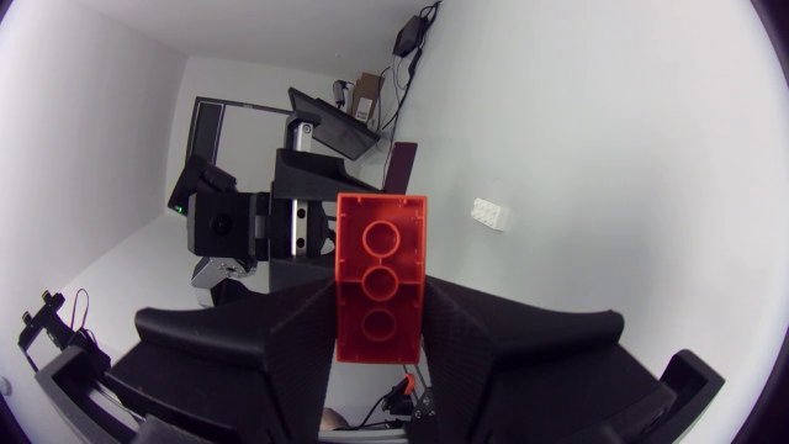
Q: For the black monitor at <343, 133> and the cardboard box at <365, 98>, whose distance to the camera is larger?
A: cardboard box
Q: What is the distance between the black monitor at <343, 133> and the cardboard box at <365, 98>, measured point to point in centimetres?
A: 122.0
